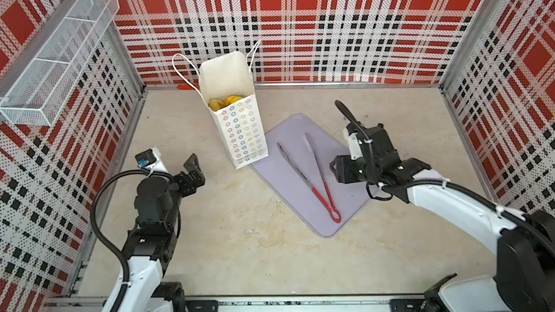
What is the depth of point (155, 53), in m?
1.157
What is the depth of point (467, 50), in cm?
110.2
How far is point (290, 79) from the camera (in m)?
1.276
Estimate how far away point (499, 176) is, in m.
0.989
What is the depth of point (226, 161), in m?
1.016
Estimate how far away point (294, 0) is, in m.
1.009
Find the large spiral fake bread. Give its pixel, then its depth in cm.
(217, 104), 97.5 cm
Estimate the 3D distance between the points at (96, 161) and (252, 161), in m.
0.481
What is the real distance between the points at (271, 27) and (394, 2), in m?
0.403
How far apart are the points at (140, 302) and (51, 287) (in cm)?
46.2
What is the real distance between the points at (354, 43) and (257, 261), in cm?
78.2
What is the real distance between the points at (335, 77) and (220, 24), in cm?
48.6
